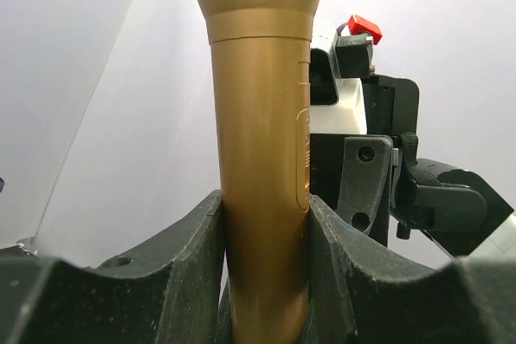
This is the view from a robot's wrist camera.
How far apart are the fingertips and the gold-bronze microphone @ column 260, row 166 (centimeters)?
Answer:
4.2 cm
